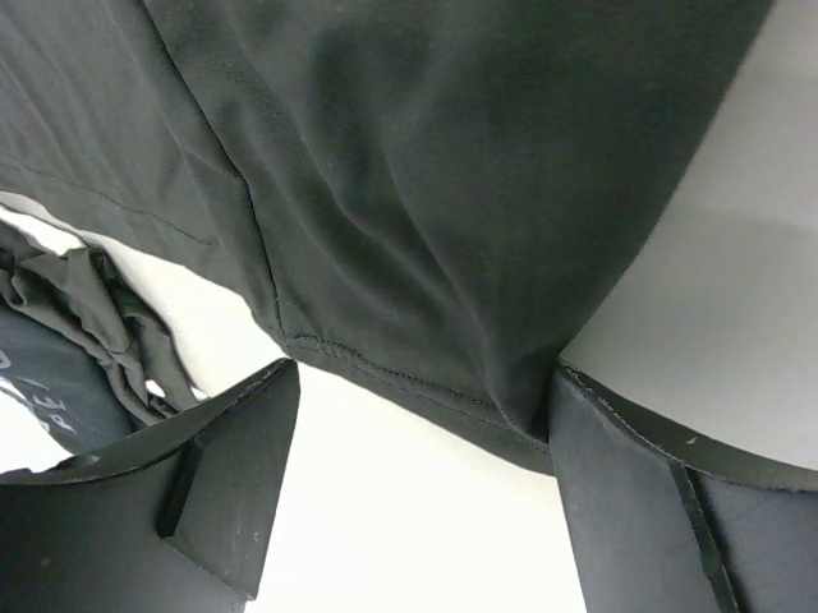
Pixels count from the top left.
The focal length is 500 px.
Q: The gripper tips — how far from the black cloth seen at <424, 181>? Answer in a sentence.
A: The separation between the fingertips and the black cloth seen at <424, 181> measures 2.4 inches.
